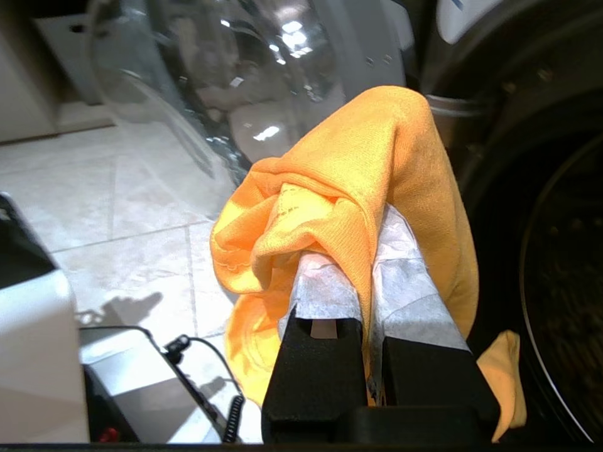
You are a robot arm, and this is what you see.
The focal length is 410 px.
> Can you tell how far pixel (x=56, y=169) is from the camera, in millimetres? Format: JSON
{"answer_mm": 1403}
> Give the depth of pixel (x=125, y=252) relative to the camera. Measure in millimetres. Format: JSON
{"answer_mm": 1166}
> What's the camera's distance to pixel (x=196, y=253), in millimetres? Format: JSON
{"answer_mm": 1149}
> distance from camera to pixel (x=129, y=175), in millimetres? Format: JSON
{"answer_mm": 1366}
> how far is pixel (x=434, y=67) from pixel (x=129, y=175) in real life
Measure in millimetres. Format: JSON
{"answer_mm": 1211}
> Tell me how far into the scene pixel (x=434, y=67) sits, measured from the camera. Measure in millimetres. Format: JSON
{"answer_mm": 370}
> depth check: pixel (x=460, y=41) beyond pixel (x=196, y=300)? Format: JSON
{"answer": false}
